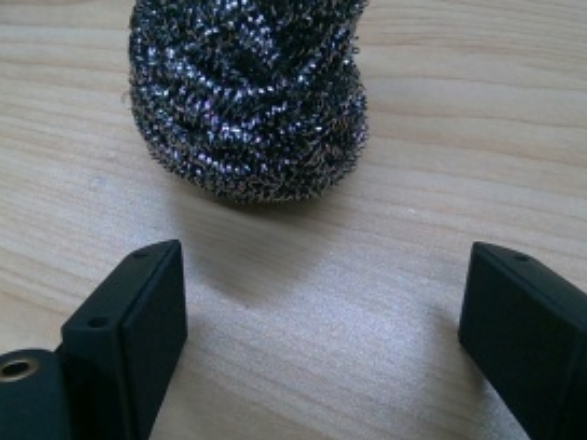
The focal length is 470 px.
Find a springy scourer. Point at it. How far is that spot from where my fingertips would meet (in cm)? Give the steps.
Where the fingertips would meet: pixel (323, 285), depth ≈ 11.2 cm
Springy scourer: pixel (251, 102), depth ≈ 8.9 cm
Forward = object depth - fingertip depth = 8.9 - 11.2 = -2.3 cm
Right of the fingertips ≈ -1.5 cm
Down from the fingertips ≈ -3.6 cm
Straight-line distance = sqrt(forward^2 + right^2 + down^2) = sqrt((-2.3)^2 + (-1.5)^2 + (-3.6)^2) = 4.5 cm
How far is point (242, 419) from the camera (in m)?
0.100
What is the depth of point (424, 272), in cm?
11.7
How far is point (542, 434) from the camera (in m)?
0.071
